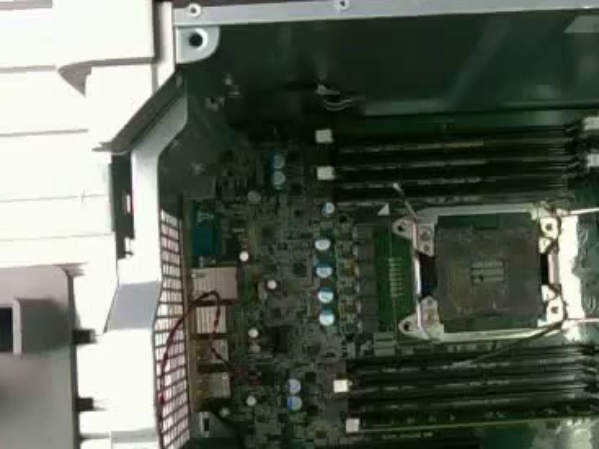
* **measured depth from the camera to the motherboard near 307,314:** 0.358 m.
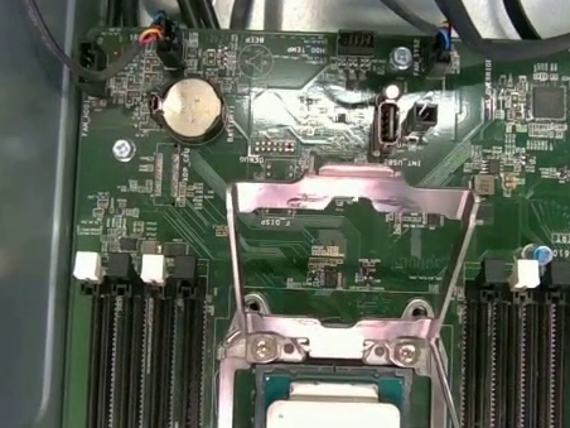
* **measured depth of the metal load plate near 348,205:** 0.170 m.
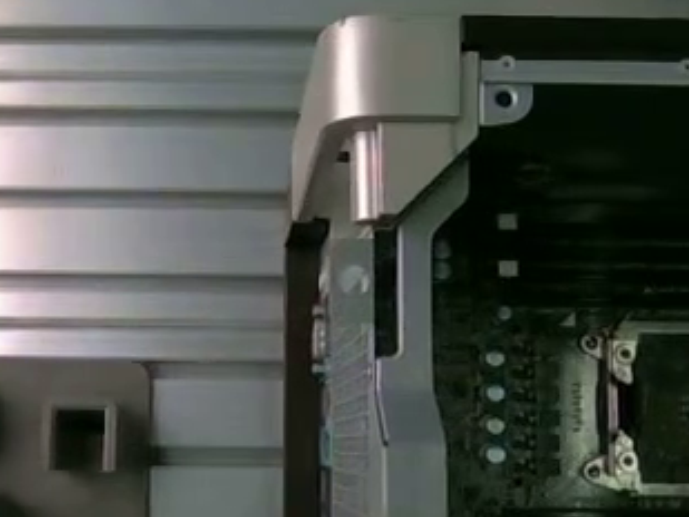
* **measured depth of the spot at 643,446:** 0.396 m.
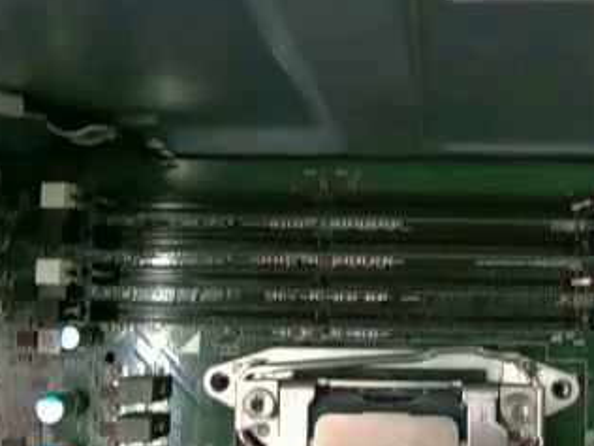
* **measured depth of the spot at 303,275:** 0.208 m.
